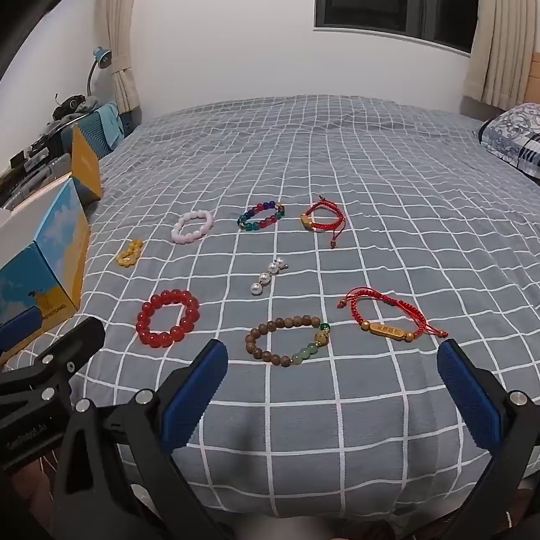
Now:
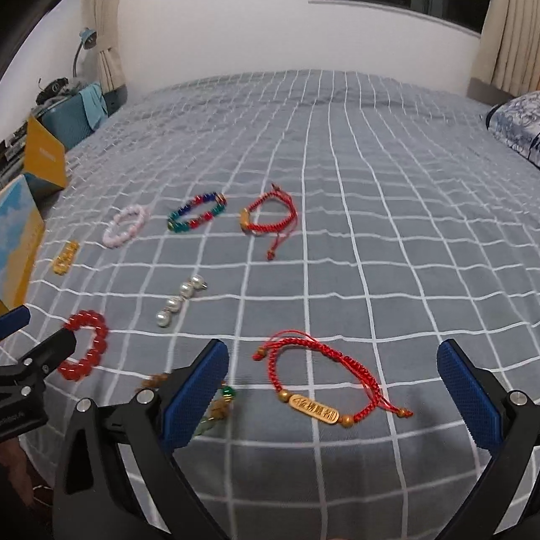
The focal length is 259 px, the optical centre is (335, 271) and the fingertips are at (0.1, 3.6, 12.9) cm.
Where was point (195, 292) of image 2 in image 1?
[279, 270]
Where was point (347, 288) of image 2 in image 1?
[390, 263]
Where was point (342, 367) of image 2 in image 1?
[398, 308]
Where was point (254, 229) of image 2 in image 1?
[316, 227]
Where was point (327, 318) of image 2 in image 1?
[381, 282]
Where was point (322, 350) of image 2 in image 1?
[383, 299]
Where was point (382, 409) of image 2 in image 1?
[427, 333]
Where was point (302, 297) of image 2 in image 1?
[362, 270]
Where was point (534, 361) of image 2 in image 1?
[524, 308]
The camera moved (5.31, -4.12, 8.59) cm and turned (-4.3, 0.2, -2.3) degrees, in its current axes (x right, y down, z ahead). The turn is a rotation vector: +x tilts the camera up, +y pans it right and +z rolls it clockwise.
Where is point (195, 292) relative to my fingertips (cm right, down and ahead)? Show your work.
In image 1: (279, 270)
Lens distortion: too large to triangulate
Depth ≈ 18.9 cm
Right of the camera ≈ -11.4 cm
Down from the camera ≈ 1.8 cm
Offset = (right, down, depth) - fingertips = (-11.4, 1.8, 18.9) - (0.1, 3.6, 12.9) = (-11.5, -1.8, 6.0) cm
Between the fingers? no
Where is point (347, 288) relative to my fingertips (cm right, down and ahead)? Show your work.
In image 1: (390, 263)
Lens distortion: small
With the camera's turn undone = (390, 263) rotated by (4.3, -0.2, 2.3) degrees = (390, 246)
Disparity in x = 390 - 347 = 43 px
Pixels from centre = 390 - 335 = 55 px
Depth = (focal length · move right - pixels from centre · move ahead) / disparity = (259 · 5.31 - 55 · 8.59) / 43 = (1375.29 - 472.45) / 43 = 902.84 / 43 = 21.0 cm
Right of the camera = (x - centre x) · depth / focal length = (347 - 335) · 21.0 / 259 = 1.0 cm
Down from the camera = (y - centre y) · depth / focal length = (288 - 271) · 21.0 / 259 = 1.4 cm
Offset = (right, down, depth) - fingertips = (1.0, 1.4, 21.0) - (0.1, 3.6, 12.9) = (0.9, -2.2, 8.1) cm
Between the fingers? no
